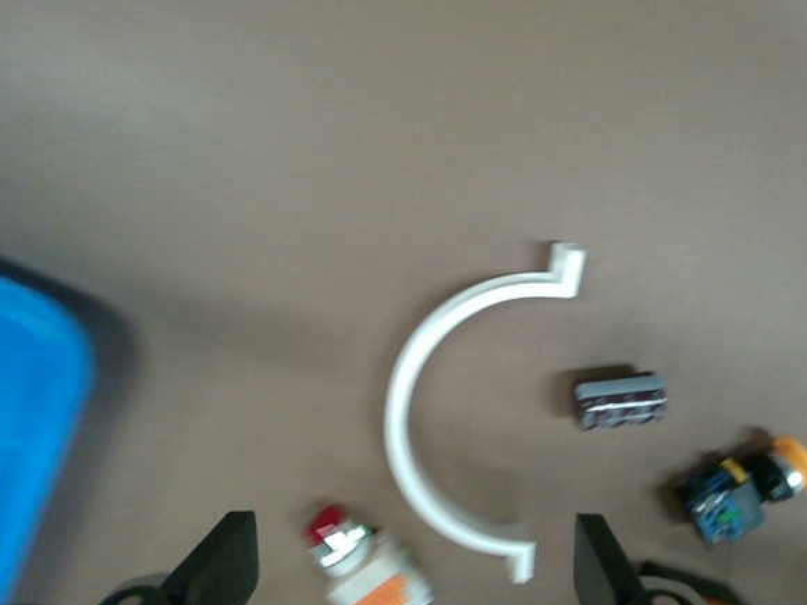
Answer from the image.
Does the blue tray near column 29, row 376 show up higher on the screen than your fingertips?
yes
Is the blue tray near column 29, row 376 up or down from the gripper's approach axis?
up
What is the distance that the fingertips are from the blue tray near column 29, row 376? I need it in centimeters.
approximately 24.6 cm
